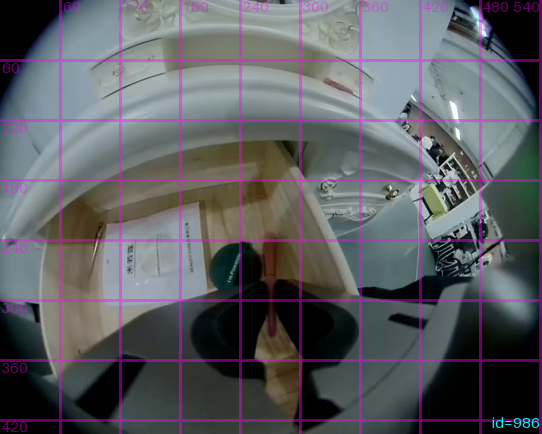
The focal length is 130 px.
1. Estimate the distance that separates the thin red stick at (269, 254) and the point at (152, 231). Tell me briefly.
Roughly 0.150 m.
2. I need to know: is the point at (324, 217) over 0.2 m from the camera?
No
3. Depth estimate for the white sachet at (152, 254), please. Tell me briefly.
About 0.117 m.
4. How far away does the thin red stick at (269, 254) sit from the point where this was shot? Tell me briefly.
That's 0.140 m.
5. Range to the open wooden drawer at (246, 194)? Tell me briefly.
About 0.177 m from the camera.
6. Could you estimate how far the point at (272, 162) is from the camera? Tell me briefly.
Maybe 0.136 m.
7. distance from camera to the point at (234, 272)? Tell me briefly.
It's 0.116 m away.
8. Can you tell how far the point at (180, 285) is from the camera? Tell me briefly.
It's about 0.110 m away.
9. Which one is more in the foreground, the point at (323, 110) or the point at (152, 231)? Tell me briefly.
I'd say the point at (323, 110).
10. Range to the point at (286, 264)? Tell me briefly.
I'd say 0.142 m.
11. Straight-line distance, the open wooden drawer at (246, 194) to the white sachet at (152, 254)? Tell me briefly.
I get 0.145 m.
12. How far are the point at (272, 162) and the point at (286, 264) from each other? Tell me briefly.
The distance is about 0.118 m.
